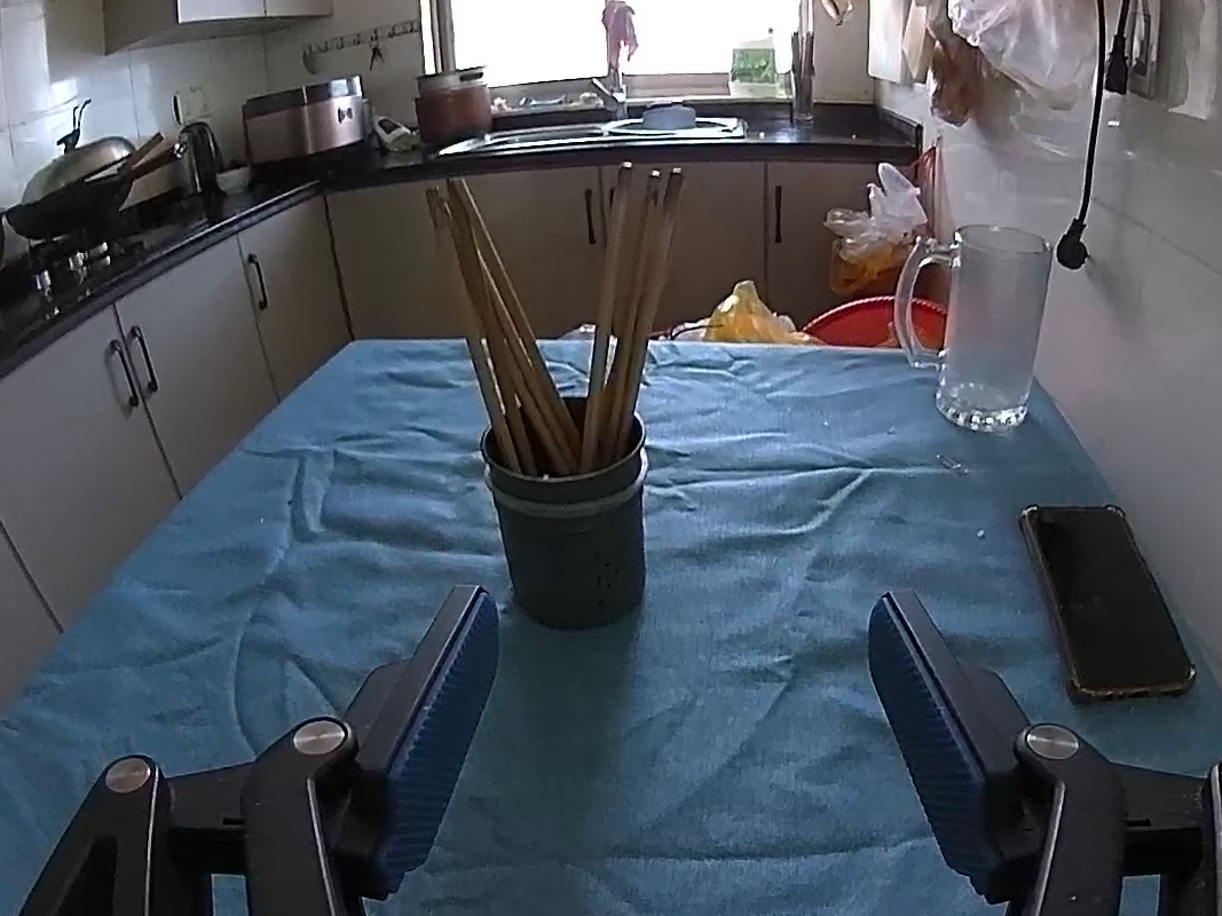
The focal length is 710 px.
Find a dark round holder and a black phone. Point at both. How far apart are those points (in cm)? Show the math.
Dark round holder: pixel (569, 529), depth ≈ 32.8 cm
Black phone: pixel (1108, 603), depth ≈ 34.2 cm
Offset across the image ≈ 30.4 cm
Depth offset = 34.2 - 32.8 = 1.4 cm
Straight-line distance = √(offset across the image² + depth offset²) = √(30.4² + 1.4²) = 30.4 cm
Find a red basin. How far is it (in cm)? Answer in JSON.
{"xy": [861, 323], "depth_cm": 105.7}
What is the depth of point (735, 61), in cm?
187.3
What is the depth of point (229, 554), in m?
0.40
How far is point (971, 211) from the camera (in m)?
1.08
